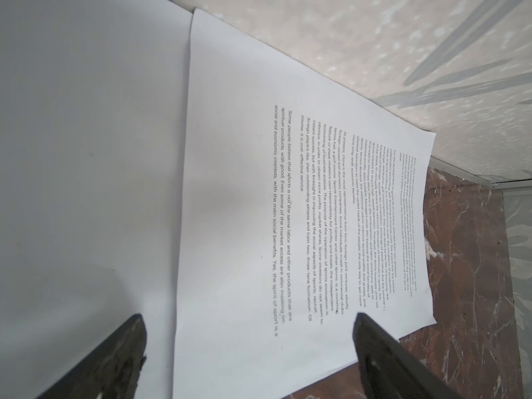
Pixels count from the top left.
[request] Check whether the sheet seen at (302, 244) sits less than 4 cm away from the jaw tips.
[reply] no
